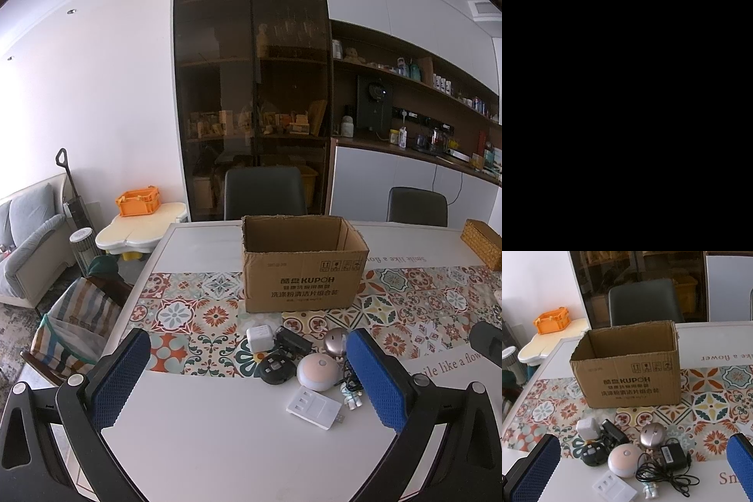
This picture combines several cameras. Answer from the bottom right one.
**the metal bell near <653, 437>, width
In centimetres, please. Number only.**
5.1

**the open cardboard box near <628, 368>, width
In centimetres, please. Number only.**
23.0

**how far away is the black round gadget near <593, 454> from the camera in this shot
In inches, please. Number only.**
15.2

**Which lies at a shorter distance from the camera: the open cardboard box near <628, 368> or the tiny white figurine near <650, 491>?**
tiny white figurine

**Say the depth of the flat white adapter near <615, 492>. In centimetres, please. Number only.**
32.6

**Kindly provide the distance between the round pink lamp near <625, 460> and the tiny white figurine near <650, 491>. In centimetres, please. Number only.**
7.4

